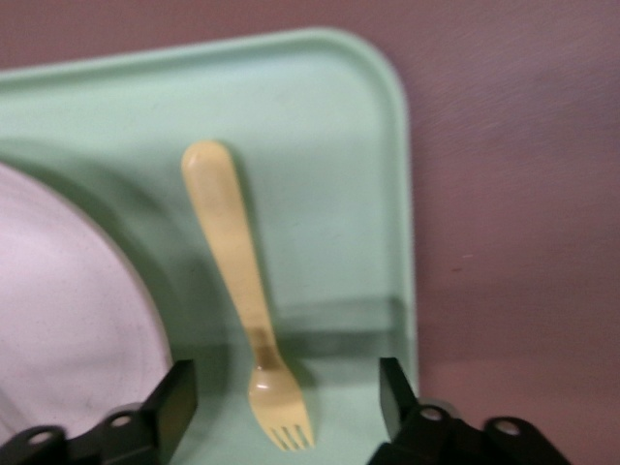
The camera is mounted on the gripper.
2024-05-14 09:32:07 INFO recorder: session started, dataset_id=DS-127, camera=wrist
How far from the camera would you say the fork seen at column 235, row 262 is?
16.1cm or so.
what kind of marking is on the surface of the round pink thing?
fine, faint speckles
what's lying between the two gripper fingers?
a yellow fork
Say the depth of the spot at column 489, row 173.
That's 14.7cm.
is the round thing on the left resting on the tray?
yes, it's sitting on the green tray.
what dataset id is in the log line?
DS-127
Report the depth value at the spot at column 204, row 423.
The spot at column 204, row 423 sits about 18.7cm away.
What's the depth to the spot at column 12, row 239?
Close to 16.8cm.
